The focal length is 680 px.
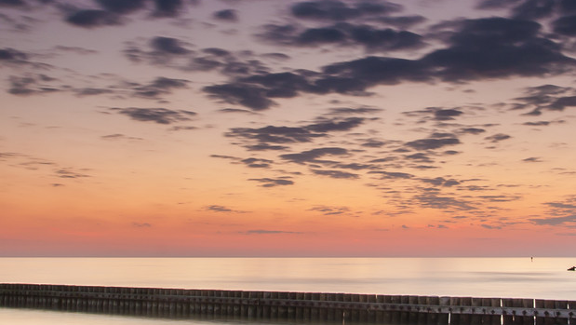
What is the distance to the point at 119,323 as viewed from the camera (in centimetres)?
4780

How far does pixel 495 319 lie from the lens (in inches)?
1590

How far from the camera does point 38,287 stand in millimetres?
61672

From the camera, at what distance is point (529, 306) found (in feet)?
125

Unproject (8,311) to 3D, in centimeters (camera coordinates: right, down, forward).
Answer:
(-2192, 1180, 5690)

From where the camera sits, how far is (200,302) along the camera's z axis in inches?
2023

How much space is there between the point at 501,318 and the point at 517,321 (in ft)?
3.25

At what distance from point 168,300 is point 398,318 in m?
18.7

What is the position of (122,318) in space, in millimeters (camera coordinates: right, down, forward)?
(-11715, 11220, 50624)

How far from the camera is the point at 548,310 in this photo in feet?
122

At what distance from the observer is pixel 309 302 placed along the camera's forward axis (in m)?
46.0

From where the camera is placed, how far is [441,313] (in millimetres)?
41671

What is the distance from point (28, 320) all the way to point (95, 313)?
5.31 metres

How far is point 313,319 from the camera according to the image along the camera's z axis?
150 feet

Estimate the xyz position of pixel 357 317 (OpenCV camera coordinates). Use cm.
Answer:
(466, 1016, 4463)
